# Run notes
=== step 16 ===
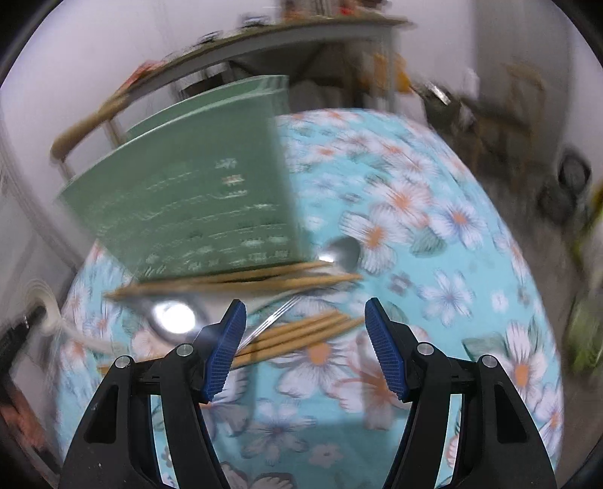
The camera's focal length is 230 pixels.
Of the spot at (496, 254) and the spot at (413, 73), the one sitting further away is the spot at (413, 73).
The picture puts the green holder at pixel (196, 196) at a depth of 112 mm.
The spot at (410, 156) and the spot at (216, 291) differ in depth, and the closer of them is the spot at (216, 291).
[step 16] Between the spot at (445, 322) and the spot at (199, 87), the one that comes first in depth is the spot at (445, 322).
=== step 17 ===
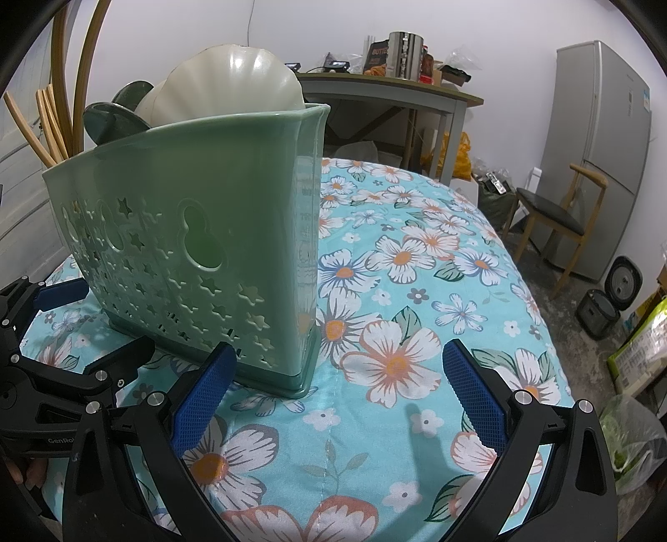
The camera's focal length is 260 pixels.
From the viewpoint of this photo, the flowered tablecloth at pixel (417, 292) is 210 mm away.
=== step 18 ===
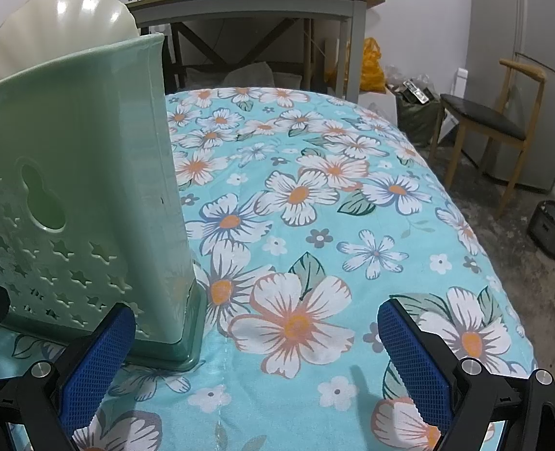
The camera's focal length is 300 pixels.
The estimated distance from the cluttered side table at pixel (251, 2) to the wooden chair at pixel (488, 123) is 1025 mm.
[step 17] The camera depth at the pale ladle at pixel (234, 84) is 75 mm.
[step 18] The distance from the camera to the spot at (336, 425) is 110 mm.
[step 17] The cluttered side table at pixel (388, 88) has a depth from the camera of 512 mm.
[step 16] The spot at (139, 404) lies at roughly 50 mm from the camera.
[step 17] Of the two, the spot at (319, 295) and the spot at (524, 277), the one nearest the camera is the spot at (319, 295).
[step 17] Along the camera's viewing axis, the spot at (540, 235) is 1493 mm out.
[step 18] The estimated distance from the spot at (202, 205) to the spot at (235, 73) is 1092 mm.
